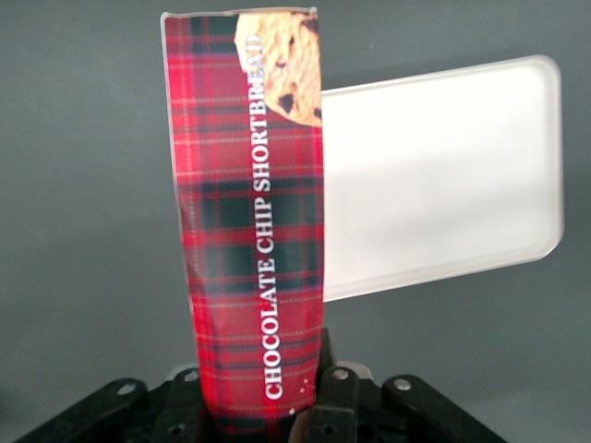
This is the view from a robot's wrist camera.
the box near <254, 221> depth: 0.09 m
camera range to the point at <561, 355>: 0.55 m
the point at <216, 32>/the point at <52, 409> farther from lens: the point at <52, 409>
